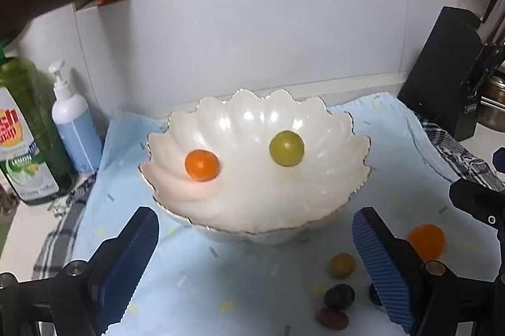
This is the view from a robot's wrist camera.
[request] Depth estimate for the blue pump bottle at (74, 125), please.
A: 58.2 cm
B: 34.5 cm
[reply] B
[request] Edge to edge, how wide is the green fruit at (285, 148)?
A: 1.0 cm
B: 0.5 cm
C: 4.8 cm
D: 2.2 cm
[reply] C
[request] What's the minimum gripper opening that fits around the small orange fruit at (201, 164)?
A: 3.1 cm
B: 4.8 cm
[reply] B
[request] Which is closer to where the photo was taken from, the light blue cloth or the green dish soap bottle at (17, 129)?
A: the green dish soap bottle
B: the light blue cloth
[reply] B
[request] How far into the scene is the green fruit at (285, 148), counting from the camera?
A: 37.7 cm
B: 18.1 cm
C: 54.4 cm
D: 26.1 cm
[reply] A
